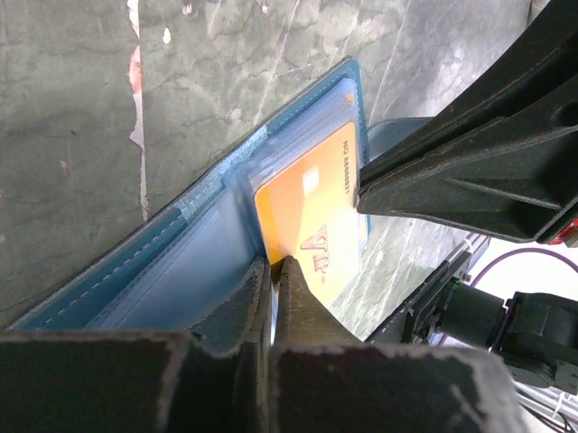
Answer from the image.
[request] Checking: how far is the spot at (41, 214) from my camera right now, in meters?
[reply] 0.086 meters
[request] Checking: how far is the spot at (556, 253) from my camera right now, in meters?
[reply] 0.612 meters
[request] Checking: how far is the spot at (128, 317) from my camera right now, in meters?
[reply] 0.111 meters
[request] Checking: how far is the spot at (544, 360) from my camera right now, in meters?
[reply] 0.351 meters
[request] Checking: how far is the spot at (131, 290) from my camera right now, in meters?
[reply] 0.110 meters
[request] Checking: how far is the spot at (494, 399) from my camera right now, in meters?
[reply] 0.031 meters
